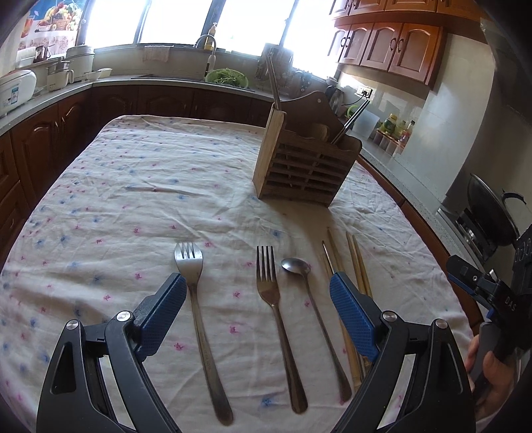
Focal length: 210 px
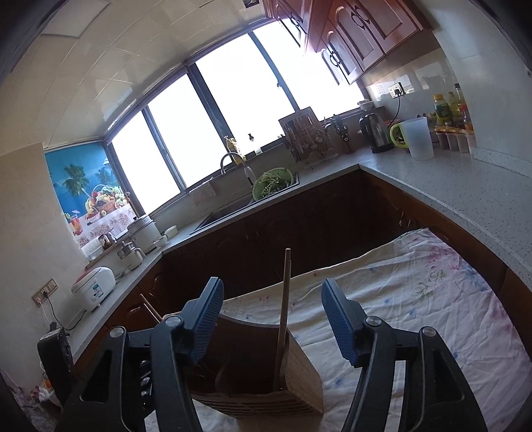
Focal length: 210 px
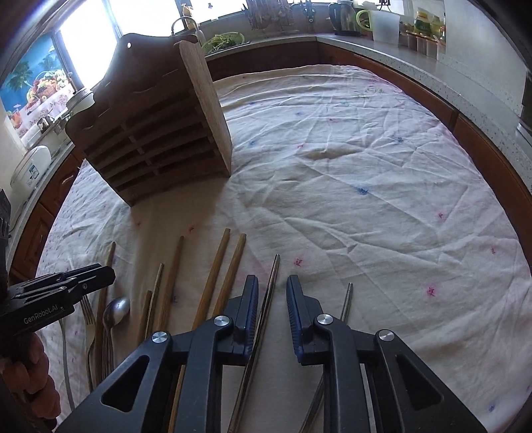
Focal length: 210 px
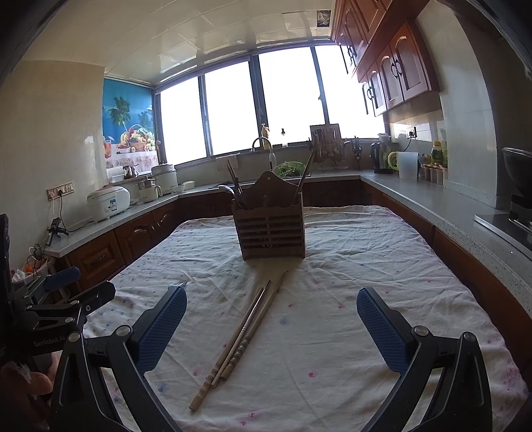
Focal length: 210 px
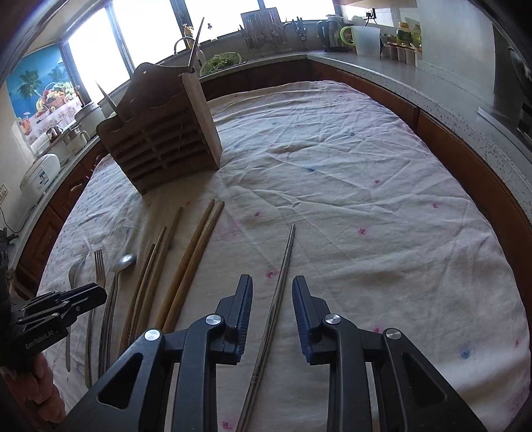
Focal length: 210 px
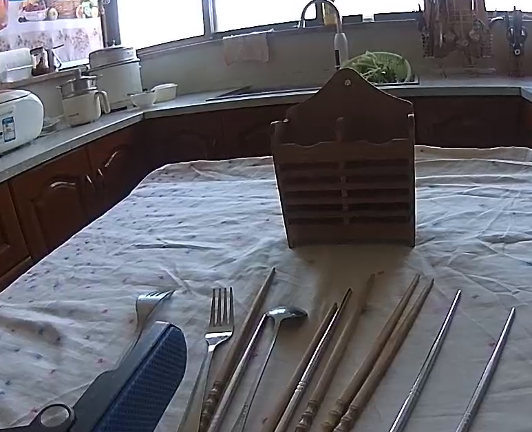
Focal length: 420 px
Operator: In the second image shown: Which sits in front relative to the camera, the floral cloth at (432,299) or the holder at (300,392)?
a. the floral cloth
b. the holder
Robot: b
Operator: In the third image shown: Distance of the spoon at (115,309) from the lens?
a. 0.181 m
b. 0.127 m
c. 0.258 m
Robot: b
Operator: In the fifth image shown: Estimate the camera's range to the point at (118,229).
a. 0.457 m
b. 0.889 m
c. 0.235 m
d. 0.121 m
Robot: c
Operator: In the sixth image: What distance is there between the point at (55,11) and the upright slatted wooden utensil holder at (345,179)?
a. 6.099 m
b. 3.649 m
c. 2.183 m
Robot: c
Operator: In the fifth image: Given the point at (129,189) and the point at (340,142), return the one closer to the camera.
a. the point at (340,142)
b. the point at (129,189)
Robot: a
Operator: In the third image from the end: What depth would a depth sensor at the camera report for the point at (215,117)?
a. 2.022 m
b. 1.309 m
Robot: a
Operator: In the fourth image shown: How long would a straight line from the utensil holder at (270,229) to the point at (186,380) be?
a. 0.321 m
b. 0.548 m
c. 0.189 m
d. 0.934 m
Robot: a
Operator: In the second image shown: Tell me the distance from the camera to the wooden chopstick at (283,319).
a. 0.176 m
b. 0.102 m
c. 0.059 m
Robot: a
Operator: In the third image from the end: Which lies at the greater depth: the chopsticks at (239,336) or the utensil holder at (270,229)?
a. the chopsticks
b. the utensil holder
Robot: b
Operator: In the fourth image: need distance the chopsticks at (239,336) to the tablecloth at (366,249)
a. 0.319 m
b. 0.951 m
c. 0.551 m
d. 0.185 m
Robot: a
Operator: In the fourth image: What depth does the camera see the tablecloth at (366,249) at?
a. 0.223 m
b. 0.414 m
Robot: b
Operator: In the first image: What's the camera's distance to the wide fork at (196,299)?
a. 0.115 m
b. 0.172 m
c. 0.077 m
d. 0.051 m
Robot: b
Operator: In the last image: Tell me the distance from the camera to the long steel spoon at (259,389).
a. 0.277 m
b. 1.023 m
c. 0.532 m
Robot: a
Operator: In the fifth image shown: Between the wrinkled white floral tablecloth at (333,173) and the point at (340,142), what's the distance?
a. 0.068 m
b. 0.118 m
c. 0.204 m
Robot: a
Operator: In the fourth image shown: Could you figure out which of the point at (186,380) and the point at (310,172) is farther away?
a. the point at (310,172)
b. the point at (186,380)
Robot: a
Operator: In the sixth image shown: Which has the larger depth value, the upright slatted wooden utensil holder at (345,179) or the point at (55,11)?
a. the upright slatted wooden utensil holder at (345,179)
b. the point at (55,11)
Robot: b
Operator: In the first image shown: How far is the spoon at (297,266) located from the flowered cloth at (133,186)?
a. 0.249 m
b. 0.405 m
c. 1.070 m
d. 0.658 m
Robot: a
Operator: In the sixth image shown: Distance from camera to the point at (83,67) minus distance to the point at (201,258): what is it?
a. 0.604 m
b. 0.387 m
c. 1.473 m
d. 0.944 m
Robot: c
